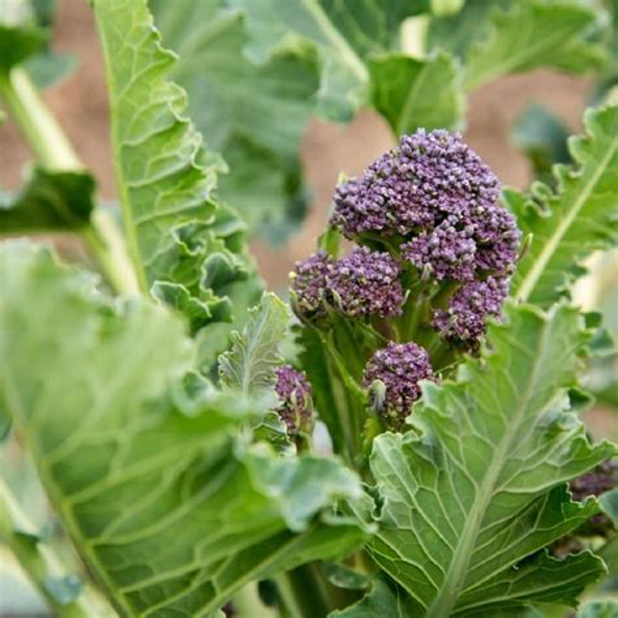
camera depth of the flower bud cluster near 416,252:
60.5 cm.
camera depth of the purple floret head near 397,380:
59.5 cm.
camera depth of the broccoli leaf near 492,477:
57.8 cm.
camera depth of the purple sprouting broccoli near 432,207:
61.0 cm.
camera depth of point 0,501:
73.3 cm.
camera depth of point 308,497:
50.8 cm.
